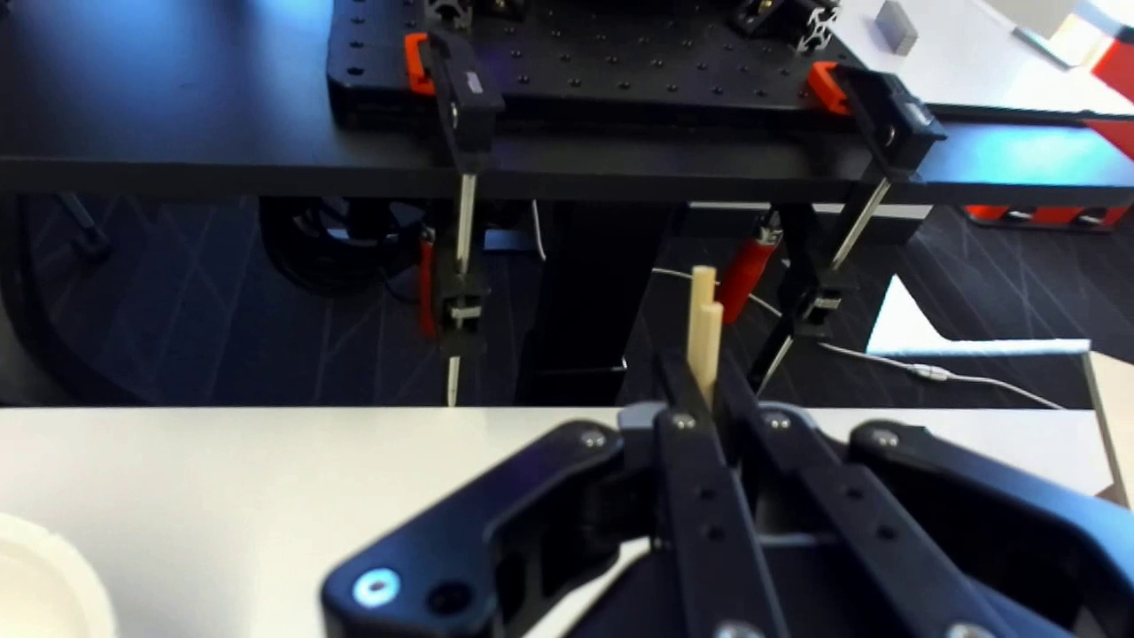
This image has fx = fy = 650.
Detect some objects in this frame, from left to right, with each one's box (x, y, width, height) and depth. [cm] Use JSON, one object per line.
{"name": "white bowl", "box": [0, 514, 117, 124], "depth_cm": 22.5}
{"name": "black perforated metal plate", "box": [328, 0, 529, 125], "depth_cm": 33.5}
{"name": "white cable", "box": [532, 200, 534, 210], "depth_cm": 153.6}
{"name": "black bar clamp", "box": [747, 65, 199, 328], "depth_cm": 28.9}

